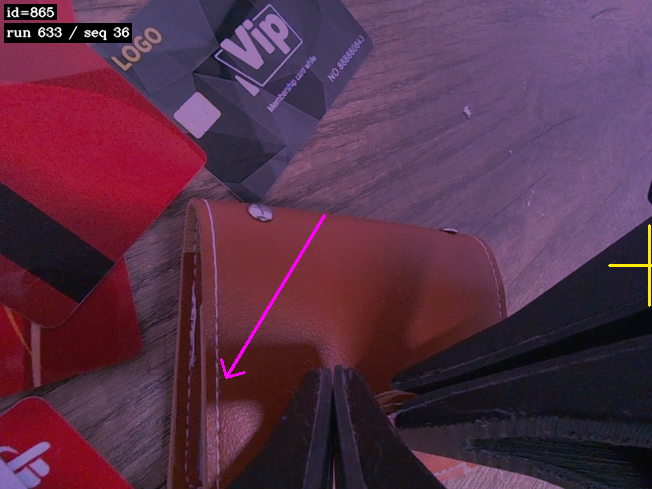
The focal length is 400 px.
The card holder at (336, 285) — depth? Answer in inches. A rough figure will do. 4 inches from the camera.
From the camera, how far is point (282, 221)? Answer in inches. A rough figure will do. 4 inches.
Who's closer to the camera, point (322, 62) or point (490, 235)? Point (322, 62) is the nearer one.
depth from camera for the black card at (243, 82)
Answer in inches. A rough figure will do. Approximately 5 inches.
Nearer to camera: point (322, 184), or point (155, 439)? Looks like point (155, 439).
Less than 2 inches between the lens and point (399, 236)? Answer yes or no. no
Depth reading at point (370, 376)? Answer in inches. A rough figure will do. About 4 inches from the camera.
